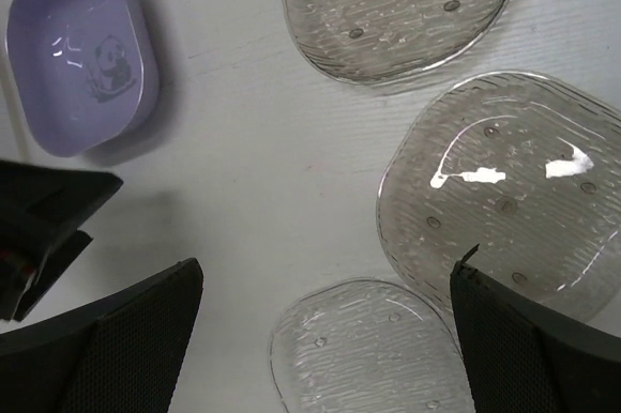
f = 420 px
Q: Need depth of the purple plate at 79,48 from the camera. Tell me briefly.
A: It's about 0.365 metres away.
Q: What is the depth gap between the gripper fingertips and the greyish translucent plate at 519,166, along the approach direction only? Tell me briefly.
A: The greyish translucent plate at 519,166 is 0.102 metres ahead.
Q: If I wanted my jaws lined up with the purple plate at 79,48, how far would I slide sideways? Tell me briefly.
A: Estimate: 0.227 metres to the left.
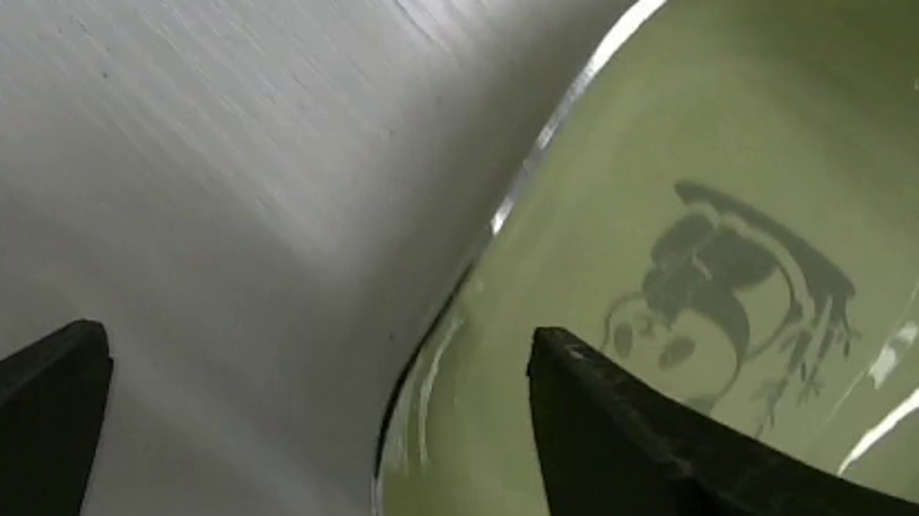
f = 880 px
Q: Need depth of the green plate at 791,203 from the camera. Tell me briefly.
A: It's about 0.183 metres away.
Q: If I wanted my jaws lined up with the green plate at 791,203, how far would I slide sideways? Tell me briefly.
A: Estimate: 0.099 metres to the right.
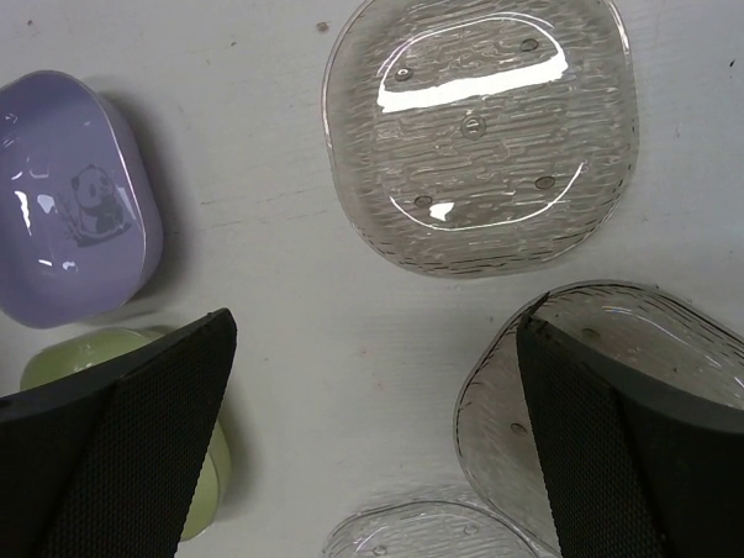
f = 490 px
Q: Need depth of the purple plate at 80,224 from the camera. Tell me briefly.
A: It's about 0.324 metres away.
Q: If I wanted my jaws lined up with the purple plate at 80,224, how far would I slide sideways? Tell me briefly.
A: Estimate: 0.208 metres to the left.
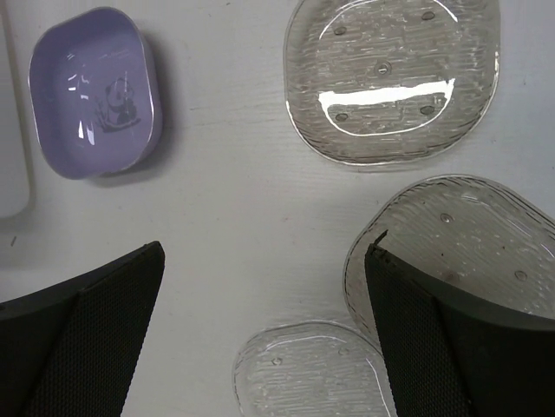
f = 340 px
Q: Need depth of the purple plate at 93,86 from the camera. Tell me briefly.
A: It's about 0.343 metres away.
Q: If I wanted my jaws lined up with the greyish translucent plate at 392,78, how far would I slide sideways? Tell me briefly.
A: Estimate: 0.091 metres to the right.
